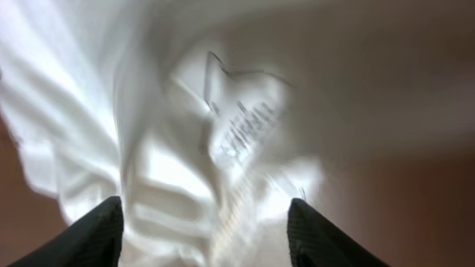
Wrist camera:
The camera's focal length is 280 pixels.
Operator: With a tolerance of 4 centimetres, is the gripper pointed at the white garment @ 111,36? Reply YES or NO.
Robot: NO
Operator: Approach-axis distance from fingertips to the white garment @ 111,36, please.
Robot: Close to 95 millimetres.
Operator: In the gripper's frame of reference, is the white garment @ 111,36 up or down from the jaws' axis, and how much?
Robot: It's 46 millimetres up.
